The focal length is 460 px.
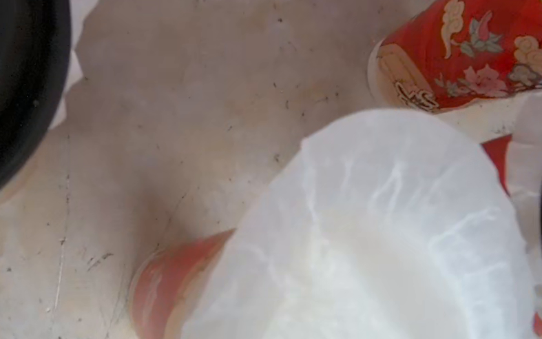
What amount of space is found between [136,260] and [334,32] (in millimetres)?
202

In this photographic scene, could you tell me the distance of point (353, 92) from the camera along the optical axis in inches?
13.48

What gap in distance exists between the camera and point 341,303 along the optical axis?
0.379 ft

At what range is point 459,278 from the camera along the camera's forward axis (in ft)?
0.411

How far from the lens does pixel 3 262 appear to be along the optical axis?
0.230 metres

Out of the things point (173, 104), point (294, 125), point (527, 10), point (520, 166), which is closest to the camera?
point (520, 166)

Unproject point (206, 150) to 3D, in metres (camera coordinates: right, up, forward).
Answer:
(-0.041, 0.011, 0.289)

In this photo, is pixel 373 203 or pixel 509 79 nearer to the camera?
pixel 373 203

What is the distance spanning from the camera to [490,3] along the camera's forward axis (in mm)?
248

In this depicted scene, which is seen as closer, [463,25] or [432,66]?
[463,25]

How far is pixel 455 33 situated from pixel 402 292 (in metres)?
0.191

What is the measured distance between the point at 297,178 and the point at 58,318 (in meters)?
0.198

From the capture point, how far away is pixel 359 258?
4.52 inches

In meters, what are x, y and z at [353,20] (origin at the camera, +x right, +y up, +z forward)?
(0.057, 0.101, 0.350)

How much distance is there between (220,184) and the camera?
0.289m

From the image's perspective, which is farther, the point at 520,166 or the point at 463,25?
the point at 463,25

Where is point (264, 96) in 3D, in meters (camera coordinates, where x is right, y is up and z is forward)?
(-0.006, 0.045, 0.311)

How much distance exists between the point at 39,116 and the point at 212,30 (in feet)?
0.734

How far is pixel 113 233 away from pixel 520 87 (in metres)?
0.232

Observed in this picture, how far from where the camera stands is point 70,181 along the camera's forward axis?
250mm

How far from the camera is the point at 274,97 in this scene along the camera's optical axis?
31.4 centimetres

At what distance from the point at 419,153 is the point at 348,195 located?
20 millimetres

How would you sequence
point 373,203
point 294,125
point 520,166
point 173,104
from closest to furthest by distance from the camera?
point 373,203 < point 520,166 < point 173,104 < point 294,125
